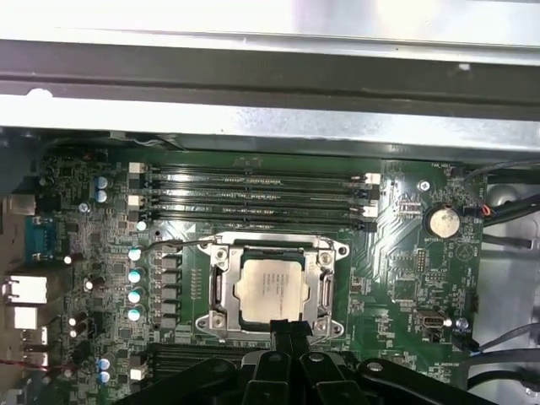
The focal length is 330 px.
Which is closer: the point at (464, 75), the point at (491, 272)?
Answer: the point at (464, 75)
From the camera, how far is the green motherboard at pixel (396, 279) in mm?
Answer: about 233 millimeters
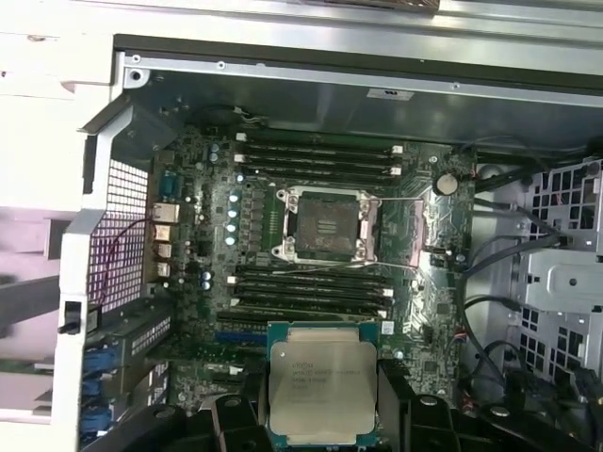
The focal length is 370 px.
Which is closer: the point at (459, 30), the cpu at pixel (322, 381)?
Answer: the cpu at pixel (322, 381)
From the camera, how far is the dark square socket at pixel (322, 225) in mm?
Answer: about 365 millimeters
